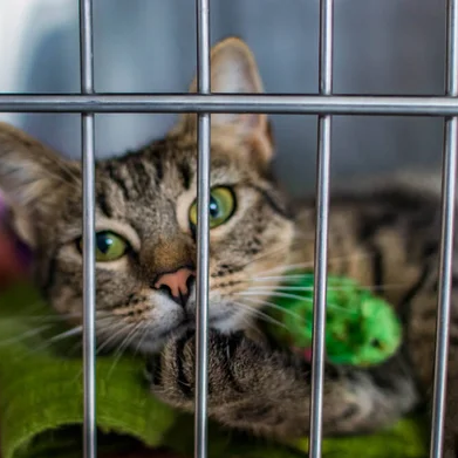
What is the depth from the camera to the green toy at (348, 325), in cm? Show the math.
Edges: (272, 297), (399, 347)
Real span parallel to the image plane ≈ 3.7 cm
Span in pixels = √((399 - 272)² + (347 - 297)²) = 136 px
Focal length ≈ 1150 px
Distance from the camera = focal length × real span / span in pixels = 1150 × 3.7 / 136 = 31.3 cm
